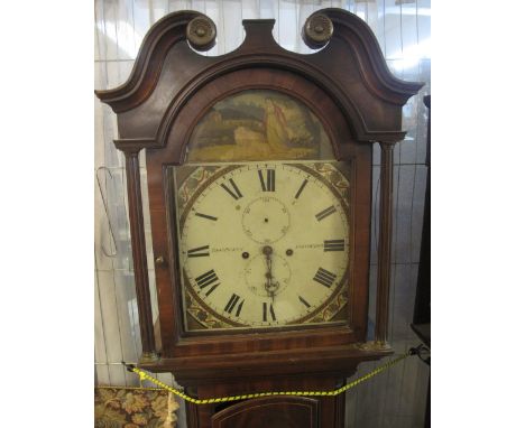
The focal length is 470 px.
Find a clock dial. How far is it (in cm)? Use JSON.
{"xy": [267, 244], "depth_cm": 88.0}
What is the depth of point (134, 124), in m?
0.807
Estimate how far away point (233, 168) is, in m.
0.850
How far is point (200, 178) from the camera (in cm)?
84.8
